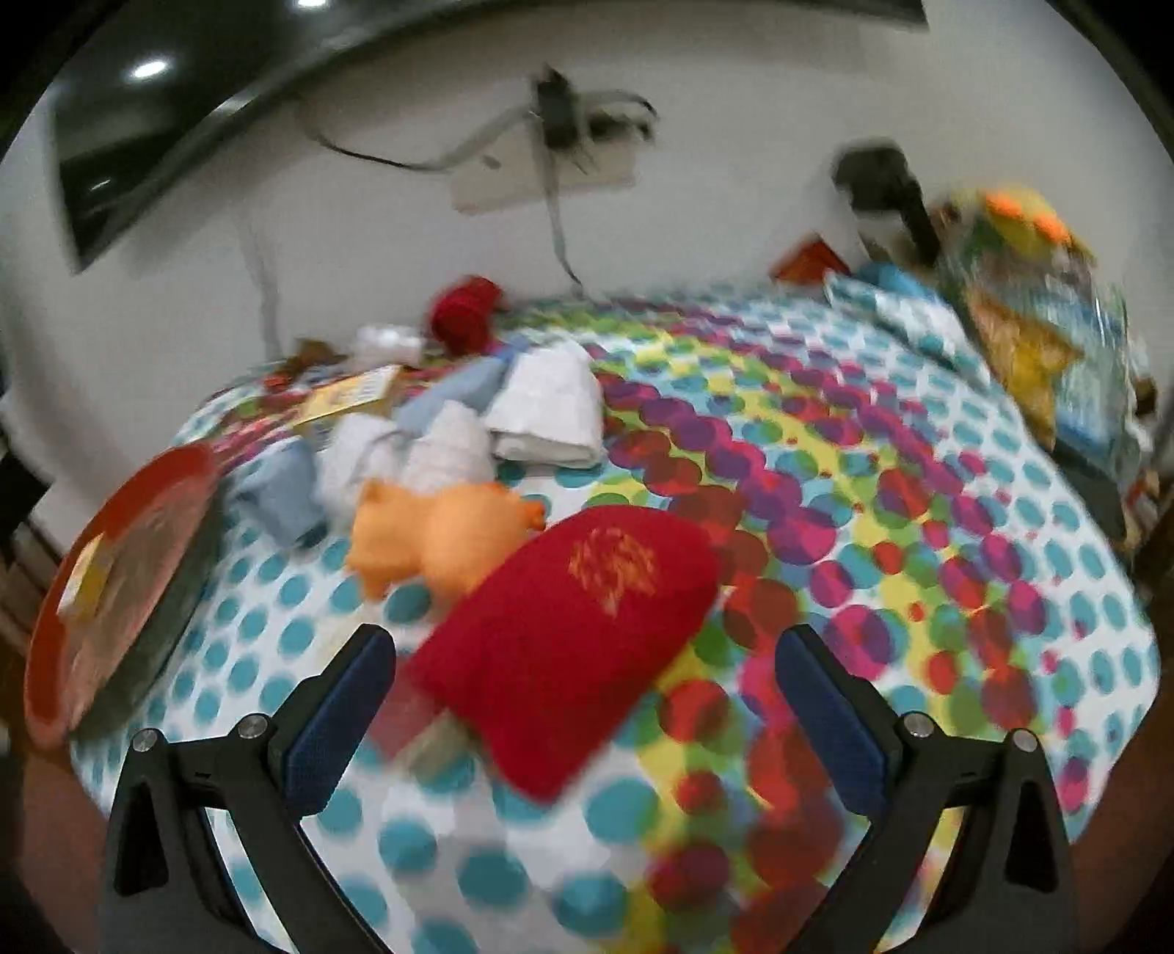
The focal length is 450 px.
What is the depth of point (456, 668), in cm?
12.7
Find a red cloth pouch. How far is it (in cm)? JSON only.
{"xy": [580, 632], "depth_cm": 12.8}
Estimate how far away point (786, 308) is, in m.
0.356
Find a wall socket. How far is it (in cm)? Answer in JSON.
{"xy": [544, 158], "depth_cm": 32.5}
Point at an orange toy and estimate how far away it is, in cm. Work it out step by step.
Location: (434, 536)
Edge pixels: (445, 604), (446, 486)
Size in pixels = √((446 - 445)² + (604 - 486)²) = 118 px
Real size ≈ 4.7 cm
Distance = focal length × real size / size in pixels = 450 × 4.7 / 118 = 17.9 cm
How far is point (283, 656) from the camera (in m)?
0.180
